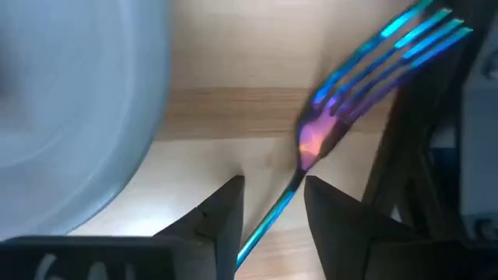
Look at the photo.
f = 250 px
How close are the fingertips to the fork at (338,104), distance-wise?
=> It's 4.3 centimetres.
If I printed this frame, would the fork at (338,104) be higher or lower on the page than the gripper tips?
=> In the frame, the fork at (338,104) appears higher than the gripper tips.
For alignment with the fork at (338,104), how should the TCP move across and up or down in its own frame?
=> Move the gripper 2.7 centimetres to the right and 3.3 centimetres up.
